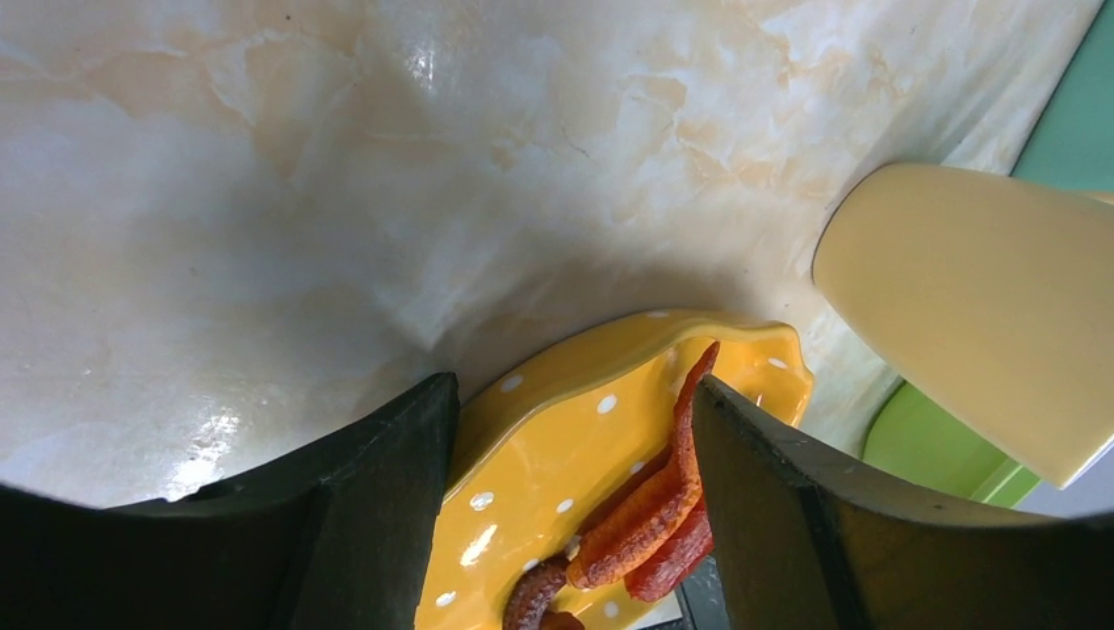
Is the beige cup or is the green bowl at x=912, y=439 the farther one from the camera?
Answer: green bowl
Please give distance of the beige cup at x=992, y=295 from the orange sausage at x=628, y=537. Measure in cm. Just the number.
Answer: 13.9
